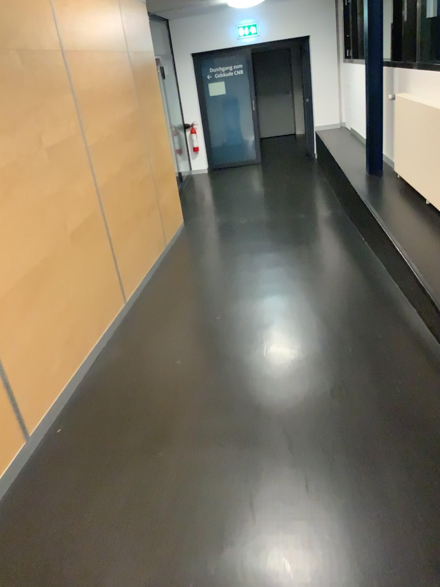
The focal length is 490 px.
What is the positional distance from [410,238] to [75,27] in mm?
2744

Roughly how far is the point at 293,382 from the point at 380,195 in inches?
111

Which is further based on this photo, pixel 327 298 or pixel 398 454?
pixel 327 298

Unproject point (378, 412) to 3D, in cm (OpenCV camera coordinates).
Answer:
(72, 57, 220)

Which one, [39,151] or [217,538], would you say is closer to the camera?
[217,538]

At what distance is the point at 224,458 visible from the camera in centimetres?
206

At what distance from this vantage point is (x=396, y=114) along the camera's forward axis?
4539 millimetres

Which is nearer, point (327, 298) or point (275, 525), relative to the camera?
point (275, 525)

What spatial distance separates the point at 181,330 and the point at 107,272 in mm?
682

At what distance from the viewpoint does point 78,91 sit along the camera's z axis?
317 cm

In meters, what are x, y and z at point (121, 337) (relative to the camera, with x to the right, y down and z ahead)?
(-0.67, 0.34, 3.34)

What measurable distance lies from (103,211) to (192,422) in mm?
1797

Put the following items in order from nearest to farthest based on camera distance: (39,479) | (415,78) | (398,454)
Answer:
(398,454) < (39,479) < (415,78)

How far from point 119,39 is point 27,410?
11.1 ft

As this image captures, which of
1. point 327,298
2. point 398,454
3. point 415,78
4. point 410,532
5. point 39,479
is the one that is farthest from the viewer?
point 415,78

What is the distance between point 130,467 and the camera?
208cm

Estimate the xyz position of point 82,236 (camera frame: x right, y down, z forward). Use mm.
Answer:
(-858, -320, 3066)

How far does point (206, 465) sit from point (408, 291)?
1.83 metres

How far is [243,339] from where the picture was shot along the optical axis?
3080 mm

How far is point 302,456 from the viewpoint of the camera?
200cm

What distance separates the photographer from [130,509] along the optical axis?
1.85 m

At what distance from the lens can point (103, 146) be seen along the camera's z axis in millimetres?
3561

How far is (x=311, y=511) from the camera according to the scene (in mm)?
1724
